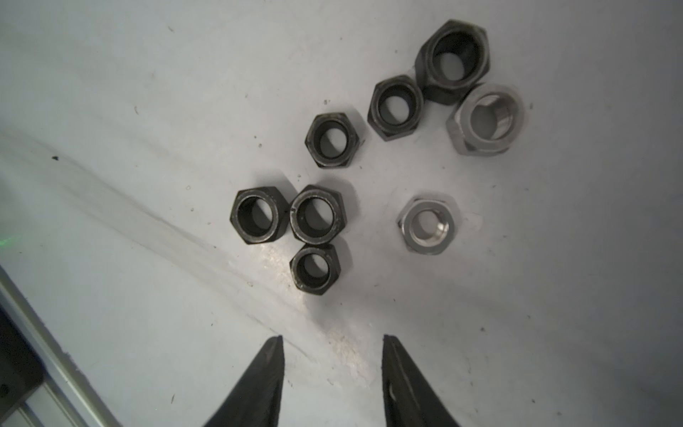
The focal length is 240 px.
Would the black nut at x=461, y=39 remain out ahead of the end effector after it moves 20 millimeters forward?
yes
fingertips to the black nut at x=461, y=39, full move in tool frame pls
47 millimeters to the right, then 102 millimeters up, then 45 millimeters forward
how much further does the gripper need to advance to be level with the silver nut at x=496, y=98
~37 millimeters
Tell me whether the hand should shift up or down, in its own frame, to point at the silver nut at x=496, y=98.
up
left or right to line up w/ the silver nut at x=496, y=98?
right
